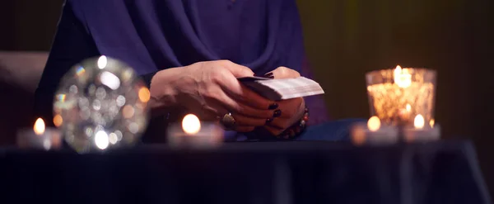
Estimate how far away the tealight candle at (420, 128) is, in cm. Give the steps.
Endpoints: (399, 130), (440, 130)
Physical size ≈ 3.6 cm
Size in pixels = 440 - 399 = 41 px
Focal length ≈ 1130 px
Distance = focal length × physical size / size in pixels = 1130 × 3.6 / 41 = 99.2 cm
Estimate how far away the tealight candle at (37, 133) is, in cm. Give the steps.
Endpoints: (16, 133), (61, 133)
Physical size ≈ 4.2 cm
Size in pixels = 61 - 16 = 45 px
Distance = focal length × physical size / size in pixels = 1130 × 4.2 / 45 = 105.5 cm
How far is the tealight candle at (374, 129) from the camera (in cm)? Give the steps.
Endpoints: (350, 133), (399, 130)
Physical size ≈ 4.4 cm
Size in pixels = √((399 - 350)² + (133 - 130)²) = 49 px
Distance = focal length × physical size / size in pixels = 1130 × 4.4 / 49 = 101.5 cm
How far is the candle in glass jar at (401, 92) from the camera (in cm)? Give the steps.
Endpoints: (367, 96), (434, 96)
Physical size ≈ 6.6 cm
Size in pixels = 434 - 367 = 67 px
Distance = focal length × physical size / size in pixels = 1130 × 6.6 / 67 = 111.3 cm
